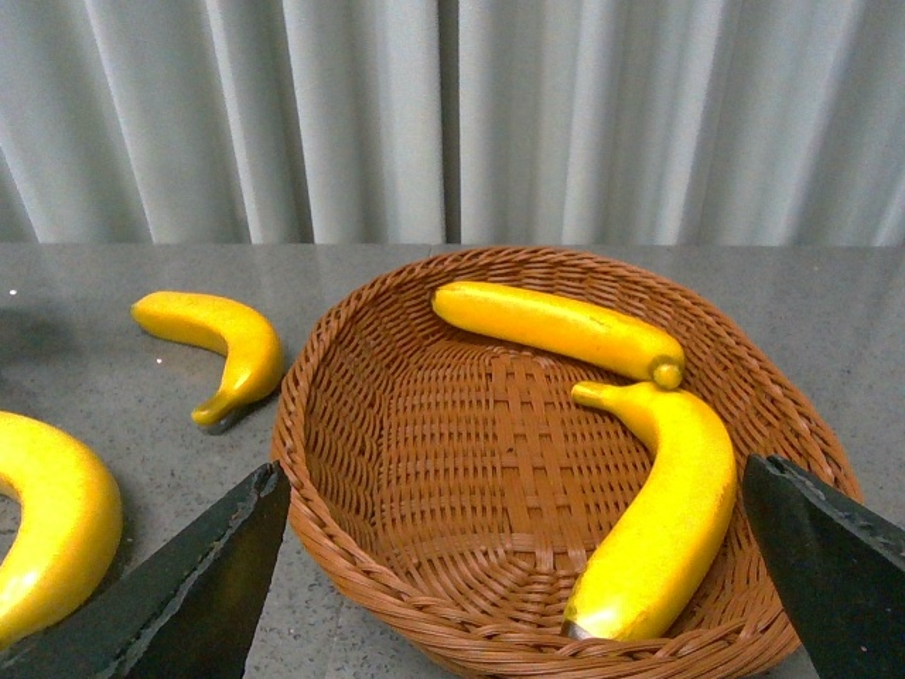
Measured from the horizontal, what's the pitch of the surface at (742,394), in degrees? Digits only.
66
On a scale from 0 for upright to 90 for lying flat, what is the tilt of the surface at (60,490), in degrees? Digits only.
80
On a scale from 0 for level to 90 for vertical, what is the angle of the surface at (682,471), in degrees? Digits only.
9
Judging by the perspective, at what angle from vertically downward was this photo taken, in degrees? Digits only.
61
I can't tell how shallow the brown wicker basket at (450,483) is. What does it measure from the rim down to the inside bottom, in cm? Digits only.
5.8
